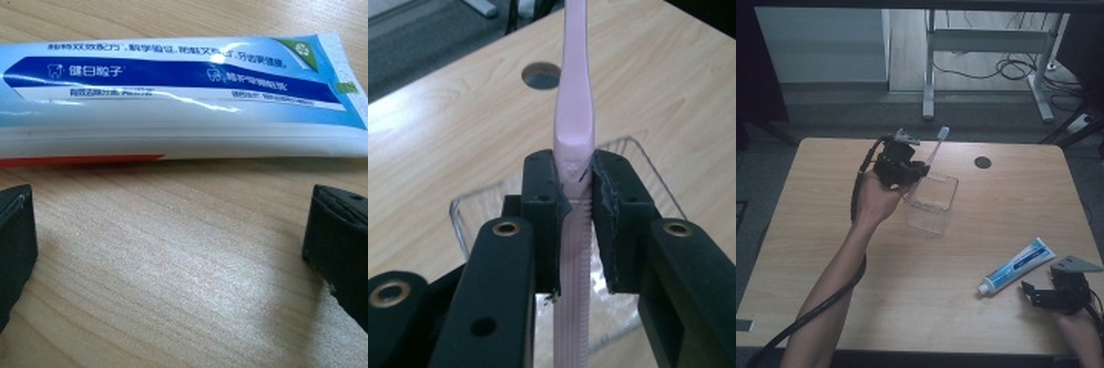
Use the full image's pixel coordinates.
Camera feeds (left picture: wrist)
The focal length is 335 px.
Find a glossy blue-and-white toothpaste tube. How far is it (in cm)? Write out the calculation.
Pixel: (92, 98)
Opposite edges: (104, 41), (107, 155)
Size in pixels = √((107 - 104)² + (155 - 41)²) = 114 px
True size ≈ 3.6 cm
Depth = focal length × true size / size in pixels = 335 × 3.6 / 114 = 10.6 cm
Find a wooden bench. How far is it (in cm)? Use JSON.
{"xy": [161, 253], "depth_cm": 10.4}
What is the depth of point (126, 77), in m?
0.100
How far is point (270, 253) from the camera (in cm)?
10.4
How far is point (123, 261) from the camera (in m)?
0.103
